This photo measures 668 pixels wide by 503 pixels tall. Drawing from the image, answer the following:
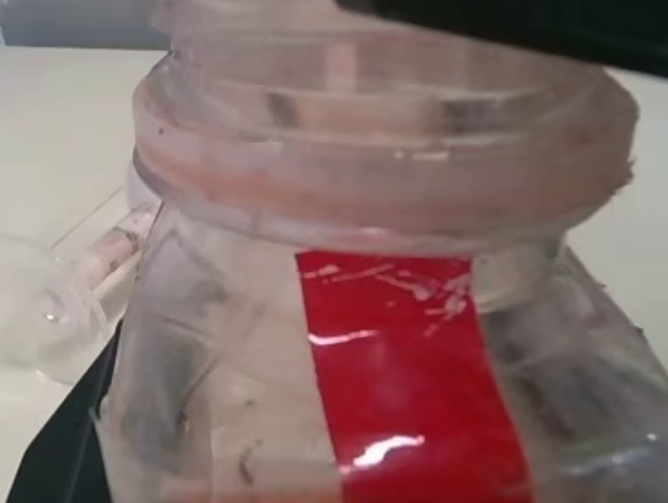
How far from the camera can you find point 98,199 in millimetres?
420

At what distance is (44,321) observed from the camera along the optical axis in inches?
11.33

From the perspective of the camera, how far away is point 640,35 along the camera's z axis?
0.167ft

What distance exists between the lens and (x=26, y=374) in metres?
0.287

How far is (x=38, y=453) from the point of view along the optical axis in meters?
0.066

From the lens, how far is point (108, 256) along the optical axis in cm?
30.1

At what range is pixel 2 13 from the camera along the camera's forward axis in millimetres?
823
